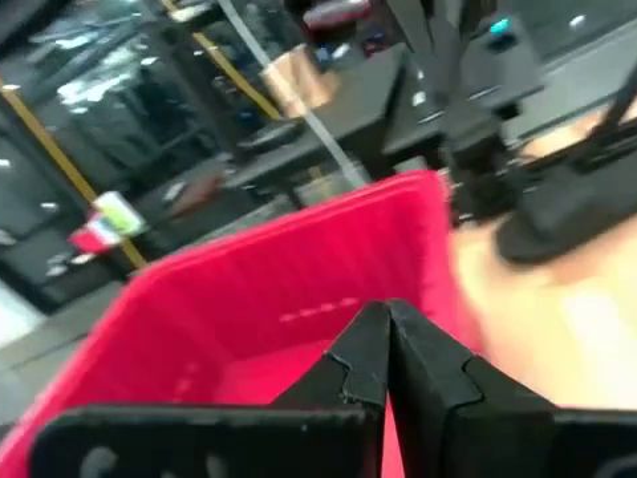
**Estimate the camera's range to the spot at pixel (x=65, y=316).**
About 175.1 in

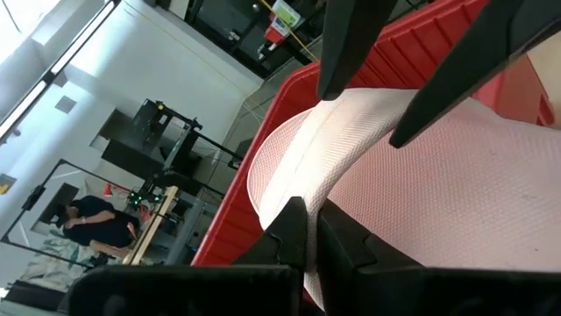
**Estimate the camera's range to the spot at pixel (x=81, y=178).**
About 125.8 in

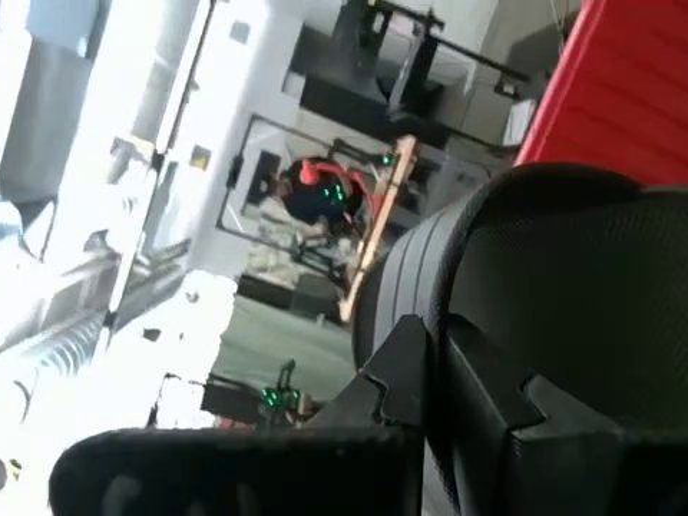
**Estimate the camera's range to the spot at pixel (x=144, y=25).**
About 134.1 in

